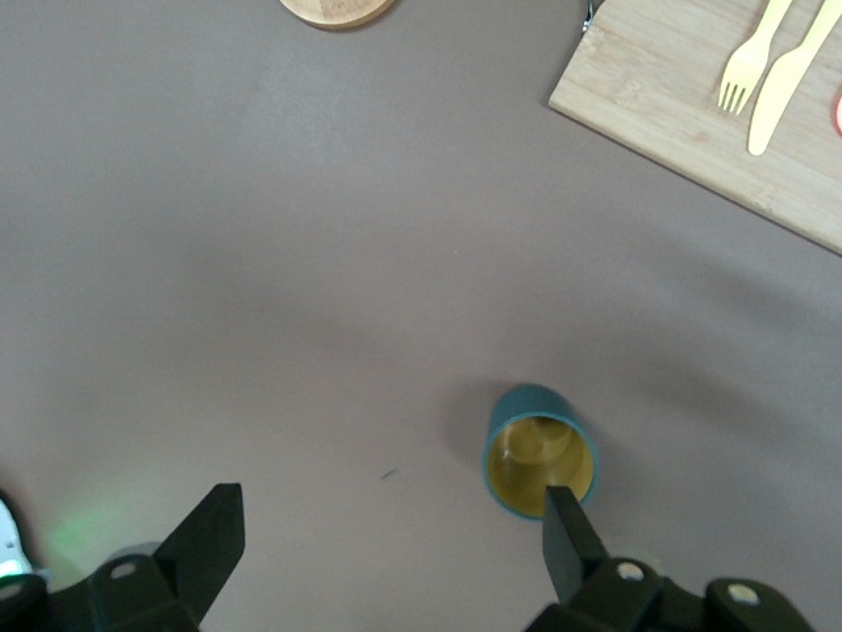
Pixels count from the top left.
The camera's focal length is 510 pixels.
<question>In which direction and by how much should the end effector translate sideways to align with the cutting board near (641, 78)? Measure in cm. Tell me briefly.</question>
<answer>Looks like 18.2 cm to the right.</answer>
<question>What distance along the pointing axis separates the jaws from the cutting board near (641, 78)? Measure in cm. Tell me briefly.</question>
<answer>26.1 cm in the pointing direction.</answer>
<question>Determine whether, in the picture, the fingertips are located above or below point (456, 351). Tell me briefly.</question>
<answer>In the picture, the fingertips are below point (456, 351).</answer>
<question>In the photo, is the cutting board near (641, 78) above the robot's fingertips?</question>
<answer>Yes.</answer>
